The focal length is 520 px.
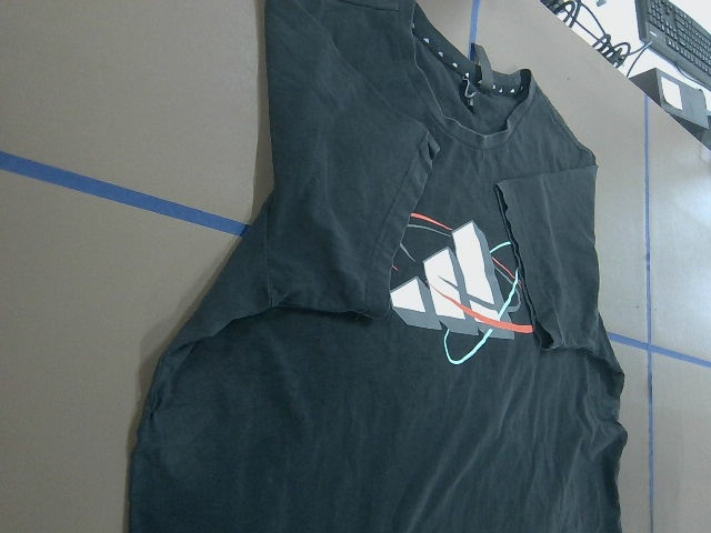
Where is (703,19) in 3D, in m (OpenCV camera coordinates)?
(0.869, -0.626, 1.279)

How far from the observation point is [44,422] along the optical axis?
0.283 m

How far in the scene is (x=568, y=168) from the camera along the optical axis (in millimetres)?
641

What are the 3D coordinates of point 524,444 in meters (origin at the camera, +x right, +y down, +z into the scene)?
(0.171, 0.177, 0.522)

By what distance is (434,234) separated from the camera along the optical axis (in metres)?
0.483

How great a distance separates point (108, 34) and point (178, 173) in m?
0.096

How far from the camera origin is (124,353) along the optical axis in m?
0.312

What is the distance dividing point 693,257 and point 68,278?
2.978 ft

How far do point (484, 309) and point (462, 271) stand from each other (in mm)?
47

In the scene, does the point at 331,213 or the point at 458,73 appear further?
the point at 458,73

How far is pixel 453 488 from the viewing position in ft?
1.489

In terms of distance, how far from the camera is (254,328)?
0.361m

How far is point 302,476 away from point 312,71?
0.312 meters

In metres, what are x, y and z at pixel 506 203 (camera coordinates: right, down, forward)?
(0.160, -0.070, 0.552)

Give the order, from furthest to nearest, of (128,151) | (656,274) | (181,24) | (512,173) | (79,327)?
1. (656,274)
2. (512,173)
3. (181,24)
4. (128,151)
5. (79,327)

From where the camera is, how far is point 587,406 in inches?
23.59

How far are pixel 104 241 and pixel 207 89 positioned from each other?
131 mm

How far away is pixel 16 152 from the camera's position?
0.291m

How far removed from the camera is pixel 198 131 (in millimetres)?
358

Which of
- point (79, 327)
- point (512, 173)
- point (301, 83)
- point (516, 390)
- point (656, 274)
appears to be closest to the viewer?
point (79, 327)

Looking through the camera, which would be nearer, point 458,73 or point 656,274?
point 458,73

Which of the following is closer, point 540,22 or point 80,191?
point 80,191

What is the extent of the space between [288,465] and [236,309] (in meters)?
0.117
